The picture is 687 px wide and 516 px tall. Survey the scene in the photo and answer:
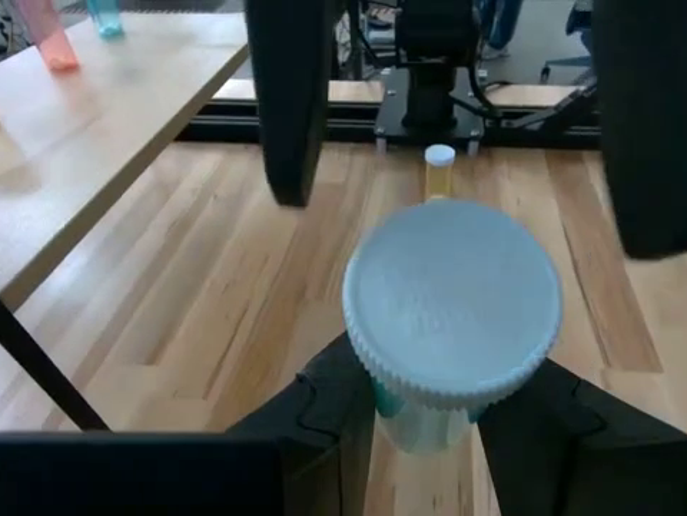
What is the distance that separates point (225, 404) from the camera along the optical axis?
309 mm

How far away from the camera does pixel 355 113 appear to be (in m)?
0.581

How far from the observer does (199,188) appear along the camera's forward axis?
19.99 inches

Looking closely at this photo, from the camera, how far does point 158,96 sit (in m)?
0.332

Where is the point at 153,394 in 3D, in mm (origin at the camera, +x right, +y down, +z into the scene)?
(-125, 91, 320)

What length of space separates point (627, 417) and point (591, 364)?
0.916 feet

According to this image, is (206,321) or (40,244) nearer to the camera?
(40,244)

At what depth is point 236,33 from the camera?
424 millimetres

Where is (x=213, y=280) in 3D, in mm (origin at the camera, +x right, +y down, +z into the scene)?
(-107, 19, 398)

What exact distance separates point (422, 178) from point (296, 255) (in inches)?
6.51

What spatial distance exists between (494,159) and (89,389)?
42.9cm

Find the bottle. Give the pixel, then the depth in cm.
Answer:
[450,328], 5.8 cm

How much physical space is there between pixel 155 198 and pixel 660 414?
48.2cm

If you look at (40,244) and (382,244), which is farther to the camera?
(40,244)

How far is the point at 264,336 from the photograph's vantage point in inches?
13.74

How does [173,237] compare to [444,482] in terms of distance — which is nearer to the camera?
[444,482]

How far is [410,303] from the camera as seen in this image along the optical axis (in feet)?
0.197

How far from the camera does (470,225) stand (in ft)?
0.212
